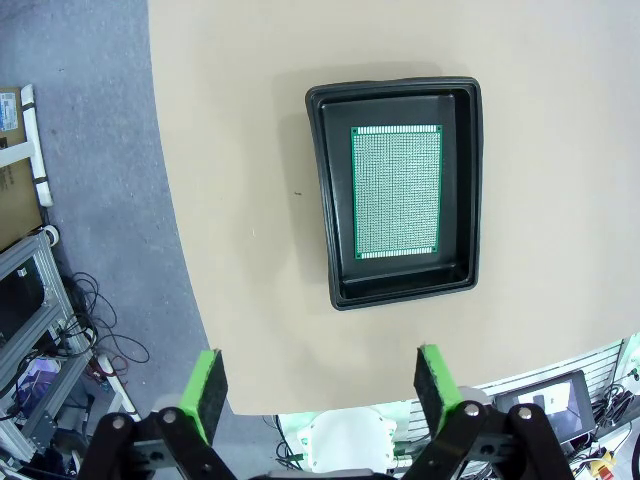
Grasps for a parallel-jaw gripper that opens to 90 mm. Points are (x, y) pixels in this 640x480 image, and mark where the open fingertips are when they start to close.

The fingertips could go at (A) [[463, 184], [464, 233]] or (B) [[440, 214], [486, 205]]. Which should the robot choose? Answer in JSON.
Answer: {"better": "B", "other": "too_narrow"}

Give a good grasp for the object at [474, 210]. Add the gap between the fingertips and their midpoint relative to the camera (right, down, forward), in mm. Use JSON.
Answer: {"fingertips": [[306, 189], [342, 189]], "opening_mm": 30, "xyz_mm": [4, -46, 297]}

